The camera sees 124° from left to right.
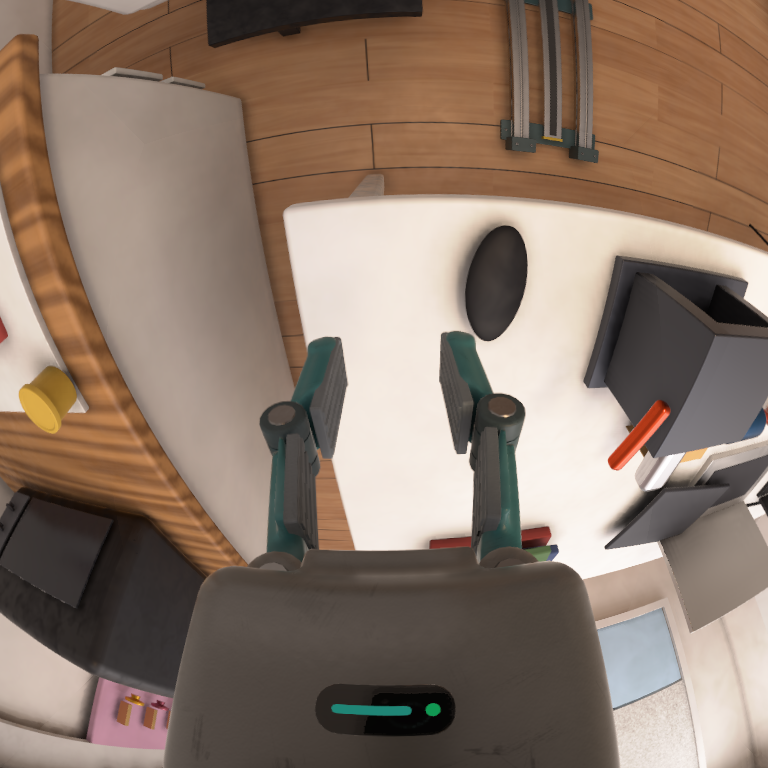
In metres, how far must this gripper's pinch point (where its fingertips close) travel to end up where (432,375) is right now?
0.226

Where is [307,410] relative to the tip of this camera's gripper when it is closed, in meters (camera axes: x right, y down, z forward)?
(-0.028, 0.011, -0.023)

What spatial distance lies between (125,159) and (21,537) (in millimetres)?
764

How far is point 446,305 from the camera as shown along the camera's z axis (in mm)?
310

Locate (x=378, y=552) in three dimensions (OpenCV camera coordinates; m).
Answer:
(-0.001, 0.031, 0.060)

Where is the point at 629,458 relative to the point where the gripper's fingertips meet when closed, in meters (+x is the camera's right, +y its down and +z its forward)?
(0.194, 0.062, 0.097)

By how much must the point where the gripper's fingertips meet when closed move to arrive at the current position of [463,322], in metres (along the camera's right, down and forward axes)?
(0.071, -0.055, 0.184)

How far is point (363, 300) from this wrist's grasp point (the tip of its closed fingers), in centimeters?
18.8

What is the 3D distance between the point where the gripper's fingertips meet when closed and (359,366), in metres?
0.218

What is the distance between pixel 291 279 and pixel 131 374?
69.8 centimetres

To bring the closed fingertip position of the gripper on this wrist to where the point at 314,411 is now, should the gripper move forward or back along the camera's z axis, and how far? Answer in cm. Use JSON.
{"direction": "back", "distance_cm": 2.9}

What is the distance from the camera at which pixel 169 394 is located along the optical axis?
1.747 ft

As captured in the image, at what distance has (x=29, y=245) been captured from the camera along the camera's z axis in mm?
228

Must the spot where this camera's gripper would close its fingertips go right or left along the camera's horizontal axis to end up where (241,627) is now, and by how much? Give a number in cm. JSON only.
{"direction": "left", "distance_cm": 2.6}

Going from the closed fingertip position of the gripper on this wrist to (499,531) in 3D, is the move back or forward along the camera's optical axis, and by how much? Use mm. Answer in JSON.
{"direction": "back", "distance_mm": 60}

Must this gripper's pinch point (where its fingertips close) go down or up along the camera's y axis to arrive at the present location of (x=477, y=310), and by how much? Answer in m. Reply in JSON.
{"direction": "up", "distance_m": 0.060}

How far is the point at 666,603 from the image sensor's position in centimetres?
186.2

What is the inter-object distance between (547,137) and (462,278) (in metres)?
0.826

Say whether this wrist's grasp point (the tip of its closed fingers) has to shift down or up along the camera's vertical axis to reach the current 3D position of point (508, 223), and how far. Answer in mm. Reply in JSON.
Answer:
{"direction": "up", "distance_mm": 131}

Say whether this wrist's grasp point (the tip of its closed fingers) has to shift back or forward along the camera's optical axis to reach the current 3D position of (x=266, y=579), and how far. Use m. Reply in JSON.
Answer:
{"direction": "back", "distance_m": 0.085}
